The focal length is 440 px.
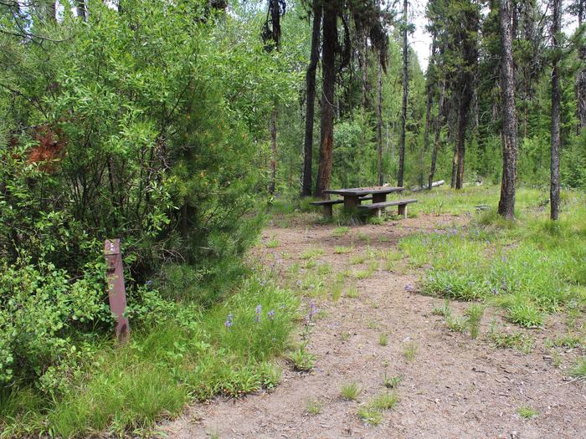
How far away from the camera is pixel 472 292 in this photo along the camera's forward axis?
16.7 feet

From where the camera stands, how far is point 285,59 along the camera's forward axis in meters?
5.53

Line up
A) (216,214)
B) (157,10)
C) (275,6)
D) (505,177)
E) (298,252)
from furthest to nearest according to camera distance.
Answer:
1. (275,6)
2. (505,177)
3. (298,252)
4. (216,214)
5. (157,10)

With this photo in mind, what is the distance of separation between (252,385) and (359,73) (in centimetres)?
1975

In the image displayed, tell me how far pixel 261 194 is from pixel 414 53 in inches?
2308

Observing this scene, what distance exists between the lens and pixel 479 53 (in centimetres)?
1866

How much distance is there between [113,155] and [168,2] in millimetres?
1631

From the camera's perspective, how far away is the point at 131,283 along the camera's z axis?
13.5 ft

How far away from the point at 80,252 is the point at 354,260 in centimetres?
424

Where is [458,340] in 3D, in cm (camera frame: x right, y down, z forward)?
(153, 113, 404)

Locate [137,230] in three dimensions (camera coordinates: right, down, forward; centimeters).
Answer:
(-141, 10, 395)

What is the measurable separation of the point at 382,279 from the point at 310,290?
1.15m

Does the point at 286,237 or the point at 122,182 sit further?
the point at 286,237

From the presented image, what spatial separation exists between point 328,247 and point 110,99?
536 centimetres

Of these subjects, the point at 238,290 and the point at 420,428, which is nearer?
the point at 420,428

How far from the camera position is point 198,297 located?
4207 millimetres

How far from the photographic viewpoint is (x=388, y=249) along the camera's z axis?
24.9ft

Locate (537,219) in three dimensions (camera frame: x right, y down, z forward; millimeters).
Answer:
(5087, 0, 9062)

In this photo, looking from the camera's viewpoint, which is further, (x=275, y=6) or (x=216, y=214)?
(x=275, y=6)

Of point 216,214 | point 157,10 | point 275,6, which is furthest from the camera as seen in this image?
point 275,6

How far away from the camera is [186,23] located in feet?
14.2

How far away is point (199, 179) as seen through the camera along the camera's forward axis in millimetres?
4023

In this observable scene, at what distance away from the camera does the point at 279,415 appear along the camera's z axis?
2973 millimetres
